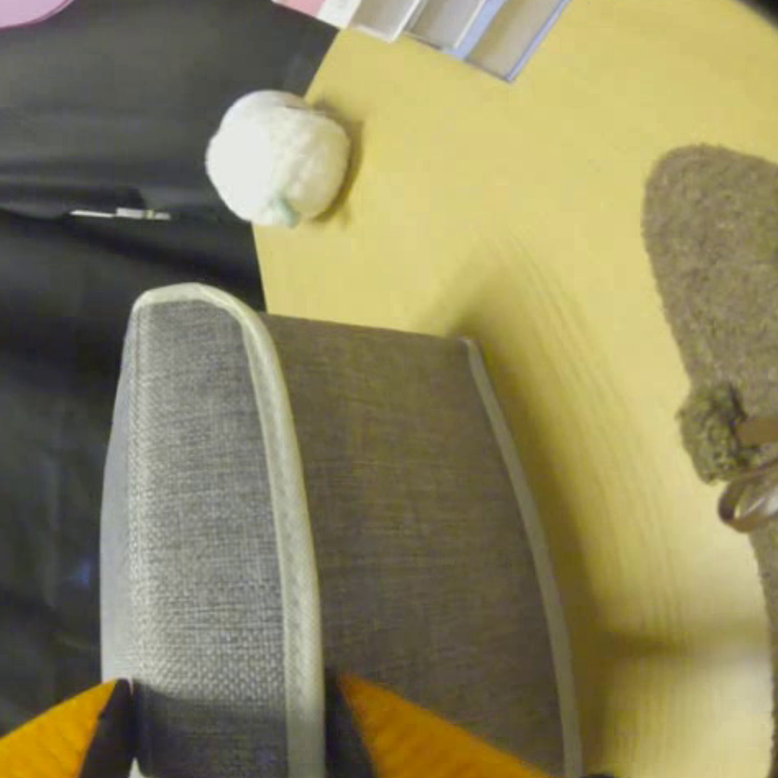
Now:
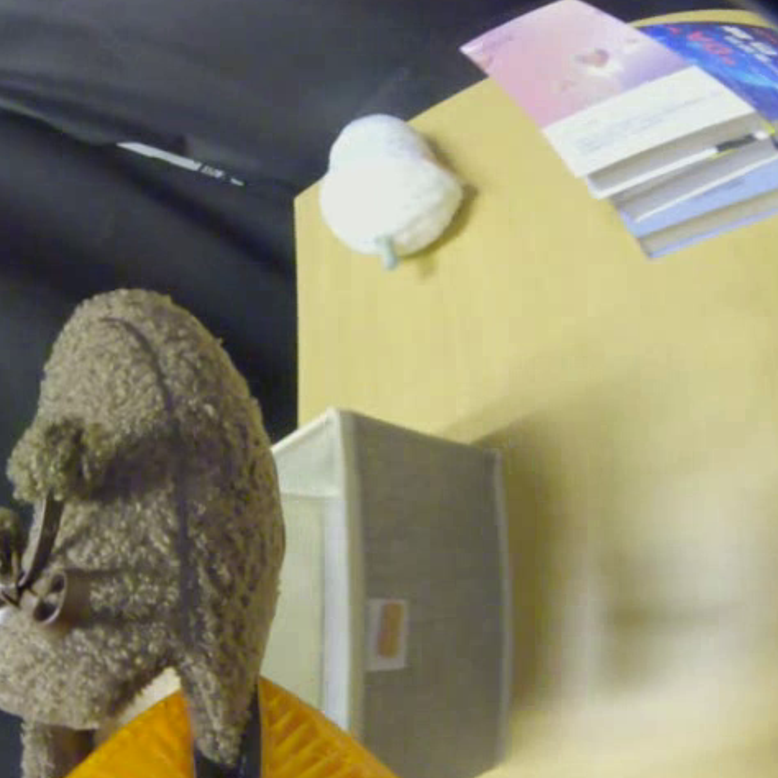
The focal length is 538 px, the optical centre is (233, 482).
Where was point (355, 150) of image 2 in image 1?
[227, 125]
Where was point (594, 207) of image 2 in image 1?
[448, 73]
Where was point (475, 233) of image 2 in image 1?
[370, 161]
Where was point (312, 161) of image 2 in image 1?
hidden
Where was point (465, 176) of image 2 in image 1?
[346, 114]
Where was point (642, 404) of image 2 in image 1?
[575, 221]
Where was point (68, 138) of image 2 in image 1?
[25, 220]
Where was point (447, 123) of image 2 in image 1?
[329, 81]
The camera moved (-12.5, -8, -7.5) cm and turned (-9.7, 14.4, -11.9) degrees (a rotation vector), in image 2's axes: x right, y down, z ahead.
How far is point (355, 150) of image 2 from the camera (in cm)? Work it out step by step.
Match in image 1: (227, 125)
Lens distortion: too large to triangulate
Estimated depth ≈ 39.7 cm
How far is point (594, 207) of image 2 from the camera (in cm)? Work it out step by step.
Match in image 1: (448, 73)
Lens distortion: too large to triangulate
Estimated depth ≈ 29.3 cm
